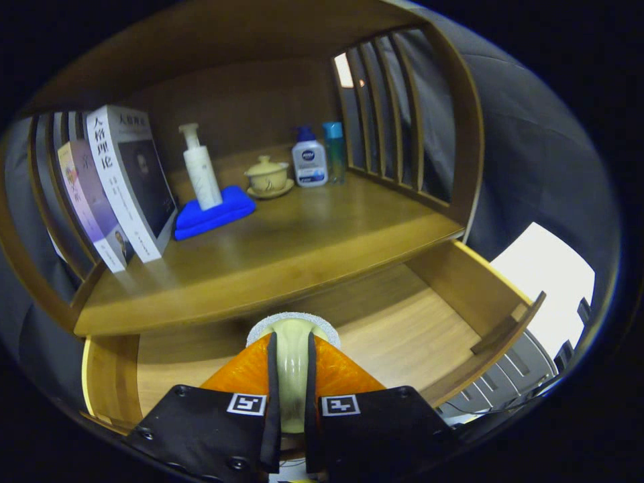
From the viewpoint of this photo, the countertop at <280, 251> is 9.3 inches away.
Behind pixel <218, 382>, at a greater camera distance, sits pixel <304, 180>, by 12.7 inches.
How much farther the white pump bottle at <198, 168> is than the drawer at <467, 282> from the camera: 2.3 inches.
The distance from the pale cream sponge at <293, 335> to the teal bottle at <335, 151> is 13.9 inches.
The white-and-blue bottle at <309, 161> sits 14.7 inches from the camera.
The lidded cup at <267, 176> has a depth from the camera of 13.2 inches.
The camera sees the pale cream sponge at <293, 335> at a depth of 5.2 inches.
